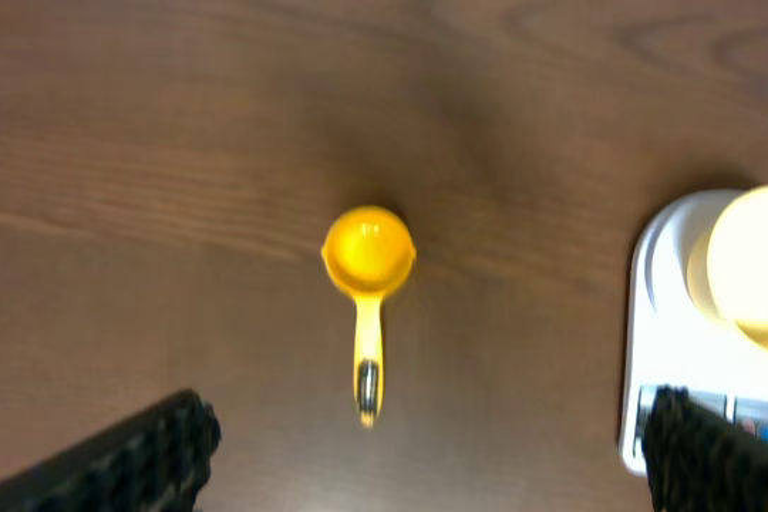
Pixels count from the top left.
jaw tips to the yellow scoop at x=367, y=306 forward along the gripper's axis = 22.5 cm
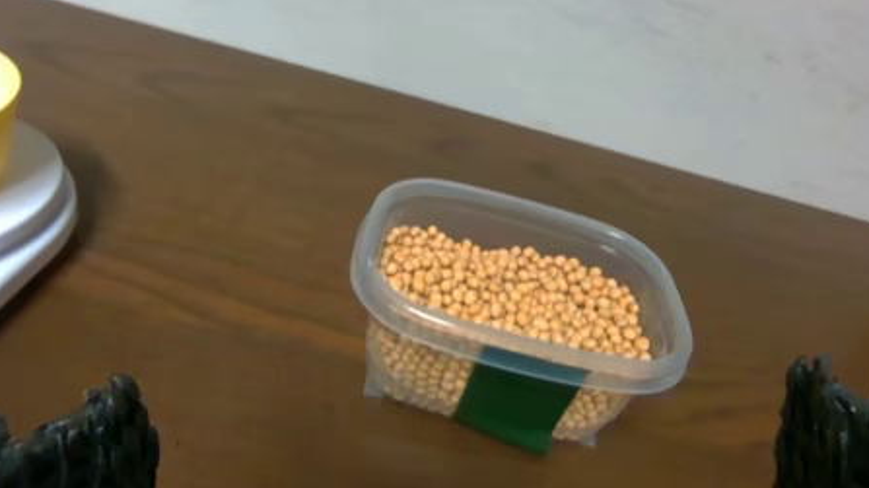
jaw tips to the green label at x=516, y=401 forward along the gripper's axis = 15.1 cm
